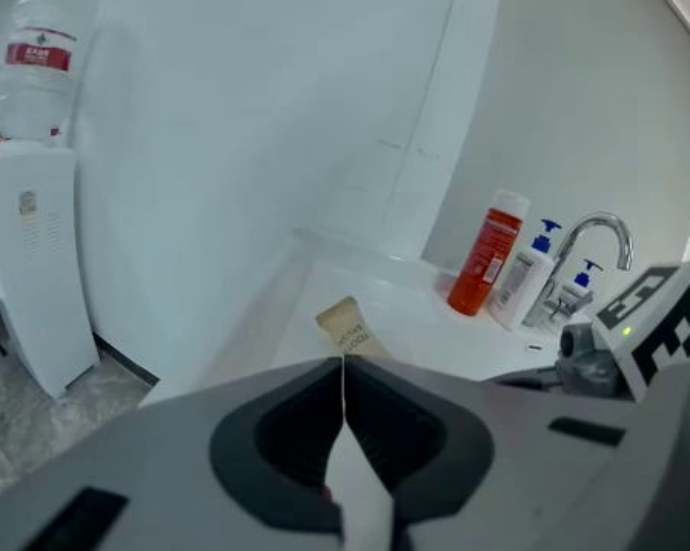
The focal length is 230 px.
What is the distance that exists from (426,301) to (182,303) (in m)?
0.58

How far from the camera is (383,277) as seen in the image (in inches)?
16.67

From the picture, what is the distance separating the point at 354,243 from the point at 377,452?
0.37 meters

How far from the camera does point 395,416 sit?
73mm

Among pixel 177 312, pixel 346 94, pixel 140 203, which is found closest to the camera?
pixel 346 94

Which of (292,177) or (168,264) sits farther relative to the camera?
(168,264)

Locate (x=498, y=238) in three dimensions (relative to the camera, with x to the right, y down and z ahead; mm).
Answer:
(240, -52, 321)

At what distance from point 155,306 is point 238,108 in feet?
1.85

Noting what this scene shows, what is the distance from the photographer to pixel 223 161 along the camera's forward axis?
1.271ft

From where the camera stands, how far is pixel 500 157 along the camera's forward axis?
0.48m

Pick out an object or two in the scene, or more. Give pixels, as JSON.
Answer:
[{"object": "packet", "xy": [346, 327]}, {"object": "water dispenser", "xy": [28, 263]}]

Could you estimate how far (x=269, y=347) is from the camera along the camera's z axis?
0.21 metres

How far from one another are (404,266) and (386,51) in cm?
39.9

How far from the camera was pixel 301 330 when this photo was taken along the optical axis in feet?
0.84

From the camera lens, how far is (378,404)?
0.08m

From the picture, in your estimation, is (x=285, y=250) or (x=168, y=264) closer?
(x=285, y=250)

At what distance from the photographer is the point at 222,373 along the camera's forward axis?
0.503 feet

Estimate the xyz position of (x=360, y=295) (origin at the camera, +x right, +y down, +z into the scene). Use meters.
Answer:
(0.024, 0.032, 0.366)
